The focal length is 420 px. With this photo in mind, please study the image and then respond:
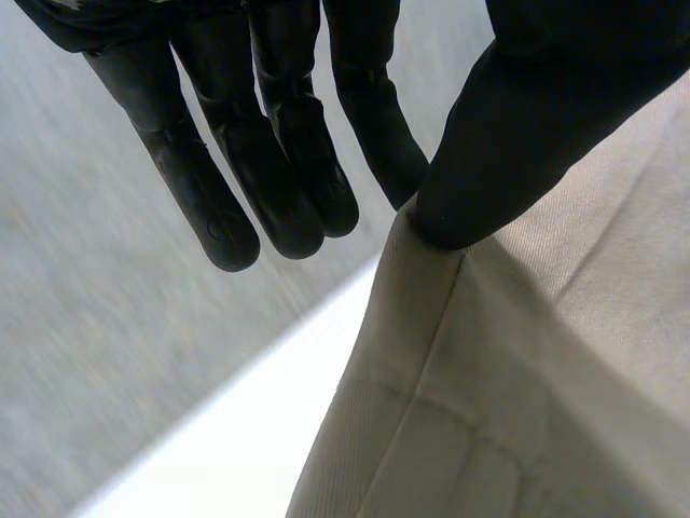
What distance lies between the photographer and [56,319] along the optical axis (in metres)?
0.611

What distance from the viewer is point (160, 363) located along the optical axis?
682 millimetres

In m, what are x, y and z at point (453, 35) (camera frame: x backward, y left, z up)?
(-0.922, -0.235, 0.499)

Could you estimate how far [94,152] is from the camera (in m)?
0.620

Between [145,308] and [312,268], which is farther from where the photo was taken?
[312,268]

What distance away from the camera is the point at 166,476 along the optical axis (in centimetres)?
58.1

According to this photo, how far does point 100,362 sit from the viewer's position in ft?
2.106

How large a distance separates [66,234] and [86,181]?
0.271 feet

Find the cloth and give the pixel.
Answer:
[518, 410]

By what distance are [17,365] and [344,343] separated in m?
0.464

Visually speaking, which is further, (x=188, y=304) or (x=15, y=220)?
(x=188, y=304)

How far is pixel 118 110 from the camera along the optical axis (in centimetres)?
63.2

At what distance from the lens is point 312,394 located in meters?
0.559

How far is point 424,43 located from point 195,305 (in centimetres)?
70.1

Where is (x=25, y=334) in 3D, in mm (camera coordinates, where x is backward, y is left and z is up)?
(-594, 455, -101)

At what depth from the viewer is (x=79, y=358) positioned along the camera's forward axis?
0.628 meters

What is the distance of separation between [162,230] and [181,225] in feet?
0.101
